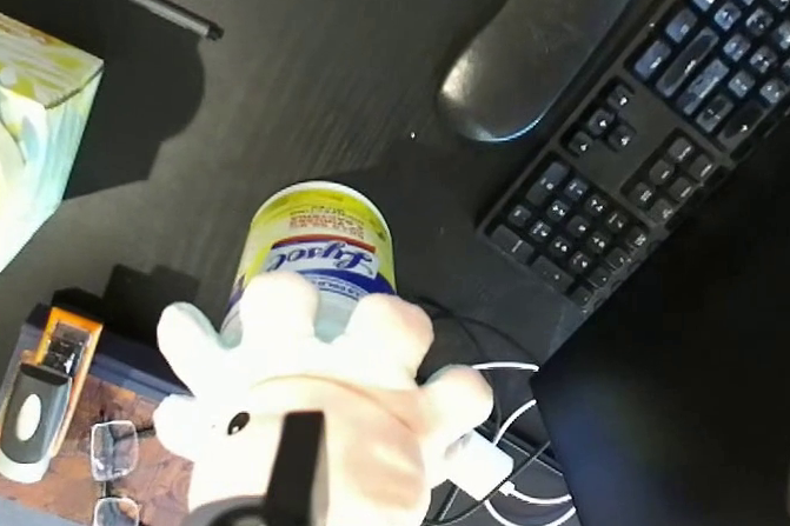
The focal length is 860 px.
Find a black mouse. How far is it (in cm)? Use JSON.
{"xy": [540, 42], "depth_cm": 54.0}
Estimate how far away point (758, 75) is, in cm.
56.9
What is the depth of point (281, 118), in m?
0.598
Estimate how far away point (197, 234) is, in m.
0.637
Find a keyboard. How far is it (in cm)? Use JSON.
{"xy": [703, 90], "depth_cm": 57.3}
